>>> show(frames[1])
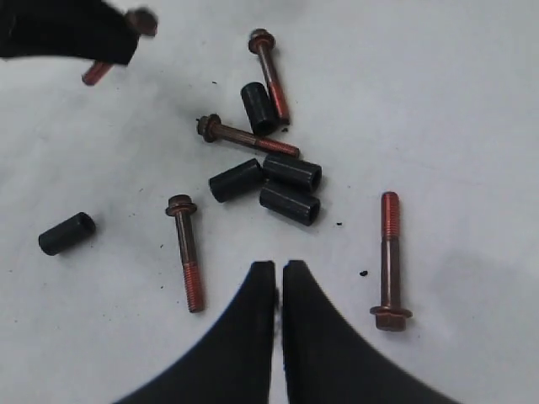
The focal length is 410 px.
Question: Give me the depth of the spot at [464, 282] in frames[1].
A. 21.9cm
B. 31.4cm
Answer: A

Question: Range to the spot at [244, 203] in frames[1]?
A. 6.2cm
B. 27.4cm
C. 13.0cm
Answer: B

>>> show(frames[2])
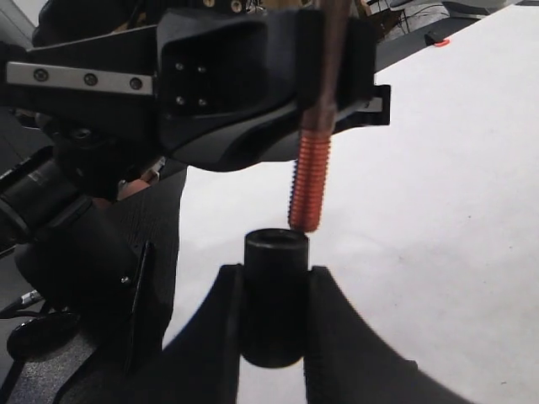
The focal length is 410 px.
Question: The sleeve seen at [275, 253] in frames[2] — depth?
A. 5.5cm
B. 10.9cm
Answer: B

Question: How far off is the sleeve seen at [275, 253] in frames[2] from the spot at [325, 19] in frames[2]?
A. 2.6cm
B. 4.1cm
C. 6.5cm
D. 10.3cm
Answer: C

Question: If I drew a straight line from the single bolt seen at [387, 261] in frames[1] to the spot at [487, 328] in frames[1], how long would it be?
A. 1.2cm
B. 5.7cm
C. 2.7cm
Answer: B

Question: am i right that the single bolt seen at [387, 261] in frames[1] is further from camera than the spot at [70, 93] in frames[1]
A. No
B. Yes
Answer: A

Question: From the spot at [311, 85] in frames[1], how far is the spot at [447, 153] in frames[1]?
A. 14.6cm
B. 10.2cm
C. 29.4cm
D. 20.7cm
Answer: B

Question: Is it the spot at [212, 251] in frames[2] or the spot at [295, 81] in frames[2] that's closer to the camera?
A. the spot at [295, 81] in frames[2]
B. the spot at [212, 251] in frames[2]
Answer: A

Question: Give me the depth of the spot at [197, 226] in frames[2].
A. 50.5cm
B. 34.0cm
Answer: A

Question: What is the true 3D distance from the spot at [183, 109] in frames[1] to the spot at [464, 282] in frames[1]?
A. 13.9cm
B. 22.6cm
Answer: B

